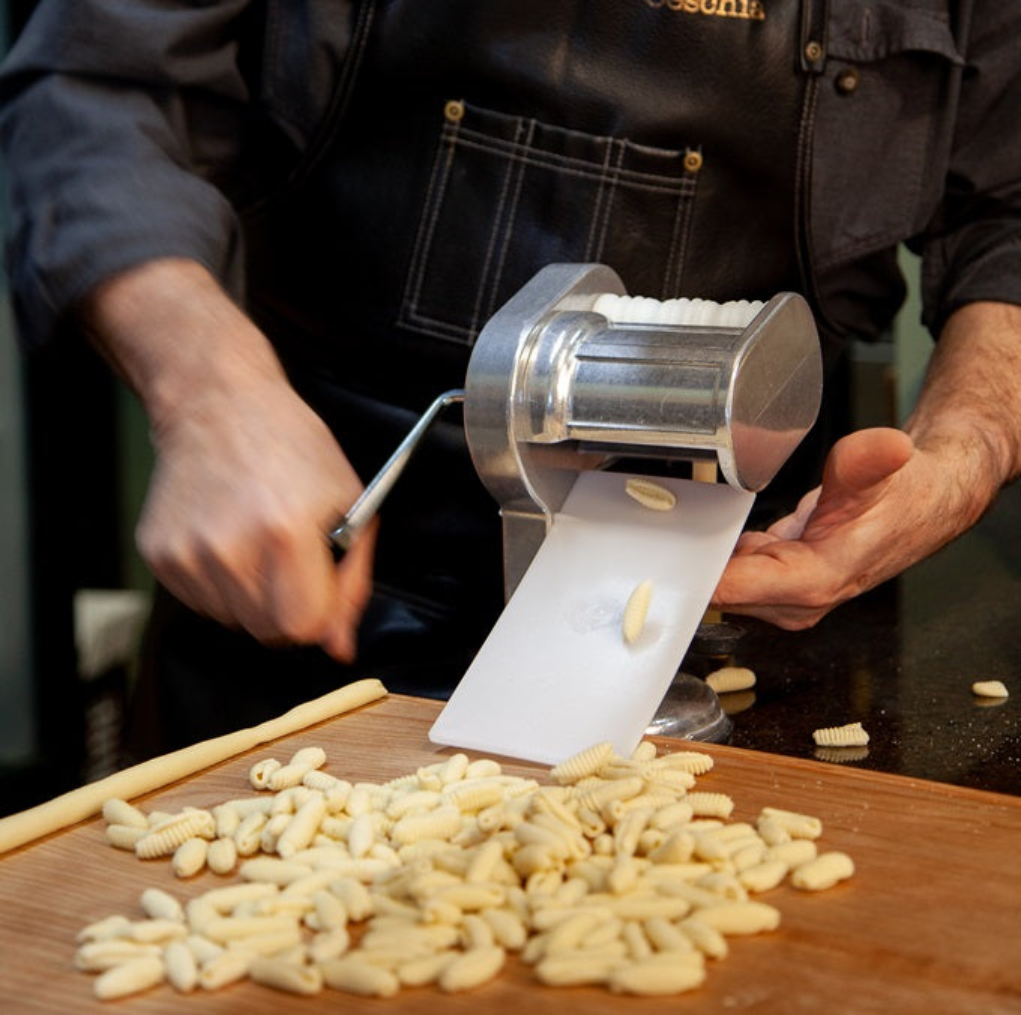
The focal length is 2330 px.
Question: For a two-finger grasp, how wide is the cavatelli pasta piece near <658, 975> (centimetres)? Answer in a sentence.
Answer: To grasp the cavatelli pasta piece near <658, 975>, the gripper must open about 1.2 cm.

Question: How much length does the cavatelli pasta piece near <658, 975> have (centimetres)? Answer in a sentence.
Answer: From one end to the other, the cavatelli pasta piece near <658, 975> is roughly 3.0 cm.

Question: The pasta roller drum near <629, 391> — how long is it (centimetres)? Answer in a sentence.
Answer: The true length of the pasta roller drum near <629, 391>, not its pixel size, is 13.7 cm.

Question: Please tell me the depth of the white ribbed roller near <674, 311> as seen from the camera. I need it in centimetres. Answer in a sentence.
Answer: The white ribbed roller near <674, 311> sits 91.3 cm from the camera.

